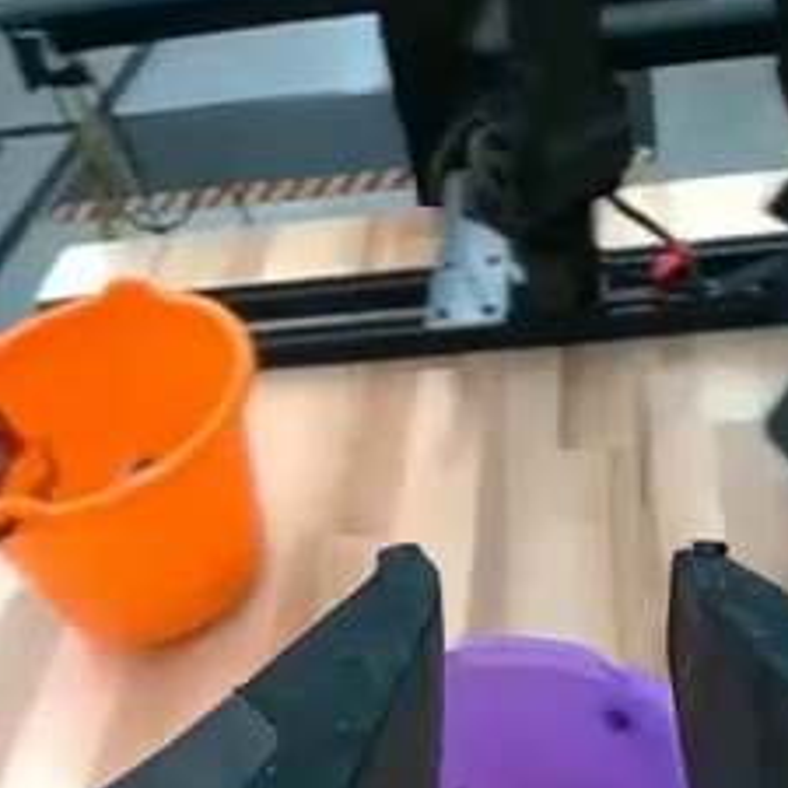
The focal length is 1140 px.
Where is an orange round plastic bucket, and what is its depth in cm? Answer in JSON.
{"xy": [113, 376], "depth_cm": 62.1}
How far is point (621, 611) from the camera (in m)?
0.558
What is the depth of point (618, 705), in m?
0.382
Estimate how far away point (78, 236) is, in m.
2.760
